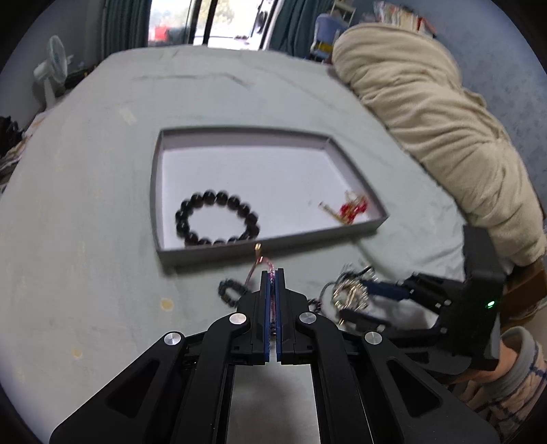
Between the rolled beige quilt near (x=438, y=113) and pixel (x=229, y=254), what's the distance? Use a full sentence.
=> Measured in 3D, the distance from the rolled beige quilt near (x=438, y=113) to pixel (x=229, y=254) is 731 mm.
quick check: pixel (x=329, y=267) or pixel (x=297, y=354) closer to cam? Use a full sentence.
=> Depth-wise, of pixel (x=329, y=267) and pixel (x=297, y=354), the nearer is pixel (x=297, y=354).
what is distance between pixel (x=297, y=354) and pixel (x=329, y=267)
Use a full sentence.
=> A straight line from pixel (x=297, y=354) to pixel (x=329, y=267) would be 174 mm long.
Distance from camera to the rolled beige quilt near (x=438, y=113): does it exceed 1000 mm?
=> No
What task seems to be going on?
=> Bracelets and other jewellery seem to be being sorted into a tray.
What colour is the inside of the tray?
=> The inside of the tray is white.
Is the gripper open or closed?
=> Closed, or nearly so.
